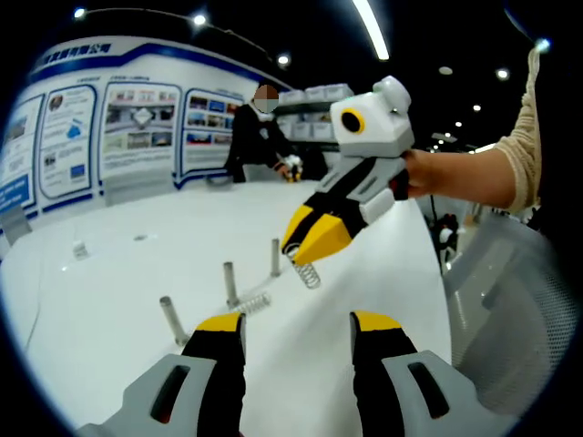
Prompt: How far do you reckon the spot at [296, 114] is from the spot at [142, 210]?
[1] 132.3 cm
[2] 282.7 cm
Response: 2

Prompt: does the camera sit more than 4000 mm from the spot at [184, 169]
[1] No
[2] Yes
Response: 1

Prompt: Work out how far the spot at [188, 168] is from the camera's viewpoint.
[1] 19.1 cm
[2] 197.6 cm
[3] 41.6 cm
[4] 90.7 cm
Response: 2

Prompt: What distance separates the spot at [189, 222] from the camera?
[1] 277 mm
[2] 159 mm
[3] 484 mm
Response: 3

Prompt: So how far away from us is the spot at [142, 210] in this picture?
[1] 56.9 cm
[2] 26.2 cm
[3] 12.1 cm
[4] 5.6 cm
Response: 1

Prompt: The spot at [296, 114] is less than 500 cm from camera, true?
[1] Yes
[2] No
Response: 1

